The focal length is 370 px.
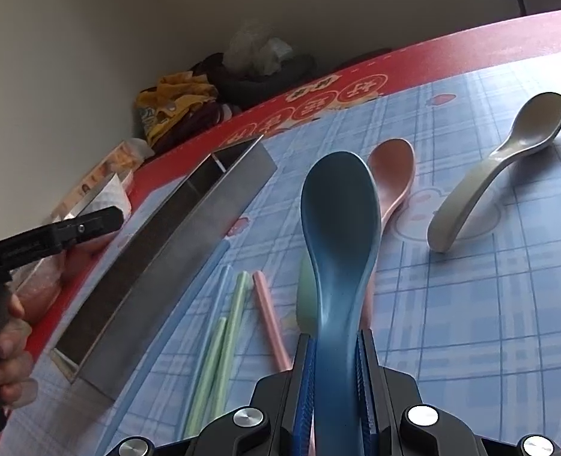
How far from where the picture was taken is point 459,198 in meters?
0.174

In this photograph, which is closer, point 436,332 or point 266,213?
point 436,332

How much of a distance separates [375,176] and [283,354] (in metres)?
0.131

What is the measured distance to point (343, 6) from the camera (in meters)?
1.097

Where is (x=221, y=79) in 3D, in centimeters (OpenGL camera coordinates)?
(-19.7, 47.1, -110.5)

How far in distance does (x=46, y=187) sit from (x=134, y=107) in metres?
0.417

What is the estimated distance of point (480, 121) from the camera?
0.251 metres

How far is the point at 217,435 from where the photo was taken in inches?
2.83

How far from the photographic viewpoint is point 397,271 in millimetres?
186

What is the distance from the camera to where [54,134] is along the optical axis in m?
0.883

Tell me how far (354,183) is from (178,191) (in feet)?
0.928

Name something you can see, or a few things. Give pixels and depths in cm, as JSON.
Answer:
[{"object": "tray", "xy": [172, 244], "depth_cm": 28.5}, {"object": "pink chopstick", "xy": [274, 322], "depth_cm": 20.2}, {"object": "dark blue spoon", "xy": [340, 244], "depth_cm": 13.2}]

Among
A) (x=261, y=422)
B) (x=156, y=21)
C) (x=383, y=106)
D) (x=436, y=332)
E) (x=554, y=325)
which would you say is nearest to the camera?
(x=261, y=422)

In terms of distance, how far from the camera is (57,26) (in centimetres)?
89.1

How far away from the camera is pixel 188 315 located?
0.876 feet

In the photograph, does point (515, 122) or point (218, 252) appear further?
point (218, 252)

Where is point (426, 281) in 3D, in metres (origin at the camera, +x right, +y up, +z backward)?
(0.071, -0.026, -0.170)

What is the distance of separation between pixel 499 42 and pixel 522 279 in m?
0.375
